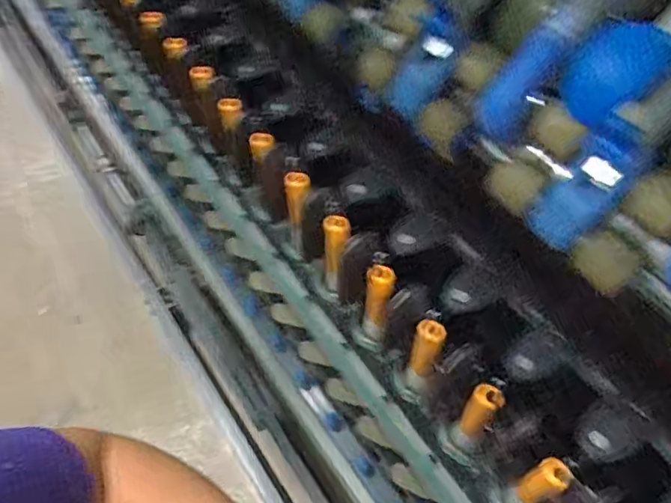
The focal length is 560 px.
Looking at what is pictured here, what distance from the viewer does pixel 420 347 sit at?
508mm

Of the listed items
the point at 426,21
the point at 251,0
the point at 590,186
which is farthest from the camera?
the point at 251,0

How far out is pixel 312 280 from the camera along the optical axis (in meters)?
0.626

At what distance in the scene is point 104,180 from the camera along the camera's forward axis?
65.51 inches

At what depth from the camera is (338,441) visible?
73.8cm

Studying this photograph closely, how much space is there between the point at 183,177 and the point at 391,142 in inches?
21.43

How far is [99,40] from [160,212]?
346mm

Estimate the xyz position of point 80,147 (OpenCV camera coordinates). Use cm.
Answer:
(-75.7, -31.0, 164.9)

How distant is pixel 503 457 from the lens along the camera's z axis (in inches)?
19.99

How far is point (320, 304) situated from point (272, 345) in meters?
0.262

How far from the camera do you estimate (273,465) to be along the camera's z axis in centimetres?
117.9

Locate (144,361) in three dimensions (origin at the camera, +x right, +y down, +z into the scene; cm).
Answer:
(-50.7, 29.3, 147.1)

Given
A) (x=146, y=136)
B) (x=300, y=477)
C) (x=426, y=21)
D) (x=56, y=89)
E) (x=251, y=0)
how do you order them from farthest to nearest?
(x=56, y=89) > (x=300, y=477) > (x=146, y=136) > (x=251, y=0) > (x=426, y=21)

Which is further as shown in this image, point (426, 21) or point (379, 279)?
point (379, 279)

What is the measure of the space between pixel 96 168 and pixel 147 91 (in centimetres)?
89.2

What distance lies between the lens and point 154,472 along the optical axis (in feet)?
1.219

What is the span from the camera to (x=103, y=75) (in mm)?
1050

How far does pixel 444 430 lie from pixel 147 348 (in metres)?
1.117

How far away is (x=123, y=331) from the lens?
1485 millimetres

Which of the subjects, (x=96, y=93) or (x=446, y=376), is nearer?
(x=446, y=376)

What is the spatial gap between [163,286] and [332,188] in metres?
0.993

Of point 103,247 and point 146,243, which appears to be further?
point 103,247

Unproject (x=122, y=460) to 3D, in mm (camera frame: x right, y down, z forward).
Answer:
(-142, 139, 369)
